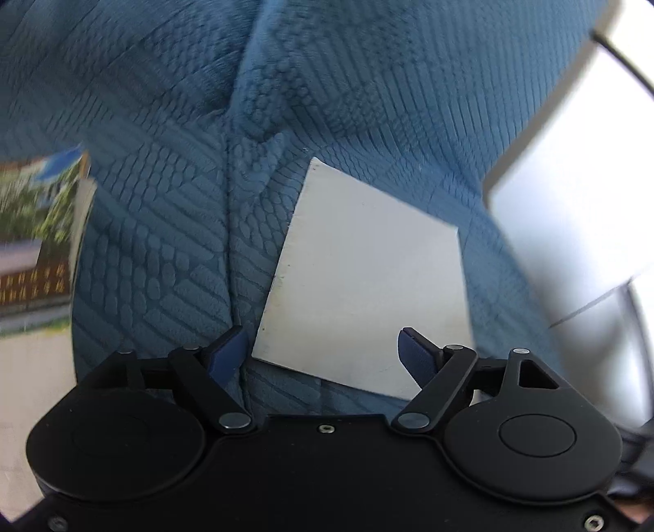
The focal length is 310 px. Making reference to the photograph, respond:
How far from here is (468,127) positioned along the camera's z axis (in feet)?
1.06

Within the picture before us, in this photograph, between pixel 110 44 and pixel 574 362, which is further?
pixel 574 362

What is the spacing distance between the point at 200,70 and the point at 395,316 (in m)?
0.26

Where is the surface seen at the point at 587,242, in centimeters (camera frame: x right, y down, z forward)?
(38.7, -2.4, 34.2)

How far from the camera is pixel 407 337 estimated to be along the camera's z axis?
0.431 ft

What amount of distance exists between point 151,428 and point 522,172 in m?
0.55

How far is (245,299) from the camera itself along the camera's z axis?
7.03 inches

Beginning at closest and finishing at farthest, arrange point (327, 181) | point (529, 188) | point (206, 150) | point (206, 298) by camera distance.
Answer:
point (206, 298)
point (206, 150)
point (327, 181)
point (529, 188)

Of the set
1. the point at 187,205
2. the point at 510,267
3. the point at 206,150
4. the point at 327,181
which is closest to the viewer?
the point at 187,205

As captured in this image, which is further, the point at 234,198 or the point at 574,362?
the point at 574,362

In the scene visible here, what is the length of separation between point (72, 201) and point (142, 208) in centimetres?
7.1

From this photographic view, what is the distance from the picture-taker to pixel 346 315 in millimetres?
199

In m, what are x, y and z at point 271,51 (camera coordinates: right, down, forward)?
(-0.046, -0.161, 0.196)

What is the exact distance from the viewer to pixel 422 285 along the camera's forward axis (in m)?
0.25

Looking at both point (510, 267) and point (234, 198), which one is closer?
point (234, 198)

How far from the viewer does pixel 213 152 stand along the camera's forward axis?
226mm

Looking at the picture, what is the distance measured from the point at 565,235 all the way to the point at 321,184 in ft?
1.29

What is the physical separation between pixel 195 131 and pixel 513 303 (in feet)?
1.22

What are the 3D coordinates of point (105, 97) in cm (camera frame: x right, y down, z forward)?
(-20.1, -14.4, 18.9)

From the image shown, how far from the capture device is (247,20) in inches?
7.31

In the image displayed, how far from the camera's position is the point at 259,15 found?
183 mm

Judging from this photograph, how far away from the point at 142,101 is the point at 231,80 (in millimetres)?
85

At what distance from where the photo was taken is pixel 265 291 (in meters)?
0.19
